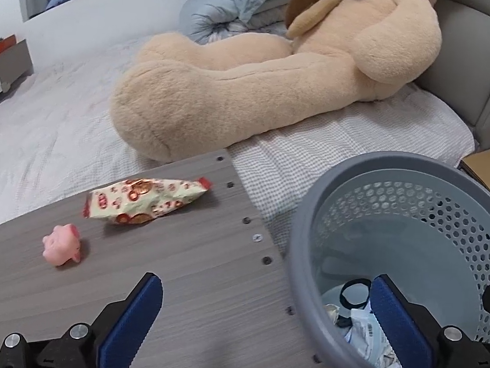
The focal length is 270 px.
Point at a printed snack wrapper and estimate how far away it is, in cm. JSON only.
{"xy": [131, 202], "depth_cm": 23.0}
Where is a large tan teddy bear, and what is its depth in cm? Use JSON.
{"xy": [187, 98], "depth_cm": 35.1}
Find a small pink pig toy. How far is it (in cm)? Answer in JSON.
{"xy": [63, 245], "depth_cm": 19.4}
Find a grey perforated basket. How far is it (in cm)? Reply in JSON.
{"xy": [409, 217], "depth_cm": 32.8}
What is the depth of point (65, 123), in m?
0.589
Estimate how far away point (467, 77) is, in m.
0.583
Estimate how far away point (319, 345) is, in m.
0.155
